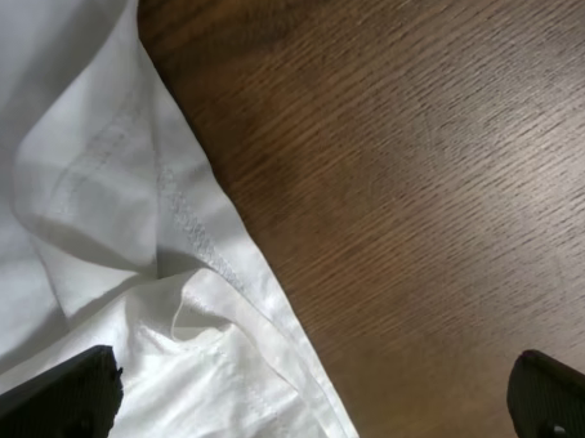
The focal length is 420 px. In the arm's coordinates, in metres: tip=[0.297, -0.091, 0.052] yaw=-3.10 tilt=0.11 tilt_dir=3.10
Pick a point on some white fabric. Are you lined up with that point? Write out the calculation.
White fabric: at (105, 255)
Where the gripper would land: (296, 238)
Gap right in the picture ≈ -0.068 m
Gap up in the picture ≈ -0.004 m
Picture right, in the arm's axes = (cos(yaw), sin(yaw)) = (cos(-3.10), sin(-3.10)) = (-0.999, -0.042)
Picture up, in the arm's axes = (-sin(yaw), cos(yaw)) = (0.042, -0.999)
Move = gap right × picture right + gap up × picture up = -0.068 × (-0.999, -0.042) + (-0.004) × (0.042, -0.999) = (0.068, 0.007) m
Goal = tip + move = (0.297, -0.091) + (0.068, 0.007) = (0.365, -0.084) m
Distance to move = √(0.068² + 0.007²) = 0.068 m
Lined up (within 0.02 m)? 0.068 ≥ 0.02, so no
